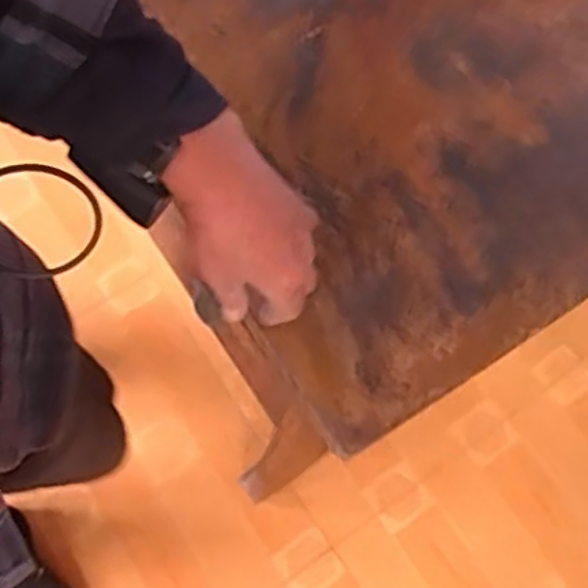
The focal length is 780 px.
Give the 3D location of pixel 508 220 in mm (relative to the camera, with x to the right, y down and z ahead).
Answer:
(188, -66, 705)

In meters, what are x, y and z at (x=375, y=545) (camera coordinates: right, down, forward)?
(0.137, 0.424, 1.390)

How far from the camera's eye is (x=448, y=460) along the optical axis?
1.455 metres

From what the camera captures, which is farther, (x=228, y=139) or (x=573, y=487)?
(x=573, y=487)

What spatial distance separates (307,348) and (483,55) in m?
0.346

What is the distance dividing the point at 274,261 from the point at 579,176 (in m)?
0.366

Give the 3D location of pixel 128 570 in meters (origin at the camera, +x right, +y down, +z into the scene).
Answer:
(-0.276, 0.459, 1.327)

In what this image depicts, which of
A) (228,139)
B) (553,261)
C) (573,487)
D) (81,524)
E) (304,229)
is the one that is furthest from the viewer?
(573,487)

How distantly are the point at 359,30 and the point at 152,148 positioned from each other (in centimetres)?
38.7

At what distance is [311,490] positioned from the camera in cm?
138.9

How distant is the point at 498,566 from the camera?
1414mm

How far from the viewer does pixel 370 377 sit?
0.642 meters

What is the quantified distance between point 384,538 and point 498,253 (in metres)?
0.838

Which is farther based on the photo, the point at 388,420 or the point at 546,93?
the point at 546,93

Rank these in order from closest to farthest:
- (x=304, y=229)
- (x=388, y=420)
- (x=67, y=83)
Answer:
(x=67, y=83), (x=304, y=229), (x=388, y=420)

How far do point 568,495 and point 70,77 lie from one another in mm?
1298

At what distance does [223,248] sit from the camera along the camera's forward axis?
490 mm

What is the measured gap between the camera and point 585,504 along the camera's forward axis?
4.799 ft

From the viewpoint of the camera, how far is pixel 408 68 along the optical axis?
74.2 cm

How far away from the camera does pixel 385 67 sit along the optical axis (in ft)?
2.421

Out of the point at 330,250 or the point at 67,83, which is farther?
the point at 330,250

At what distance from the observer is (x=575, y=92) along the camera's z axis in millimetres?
763

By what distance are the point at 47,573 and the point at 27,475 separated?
0.659 metres
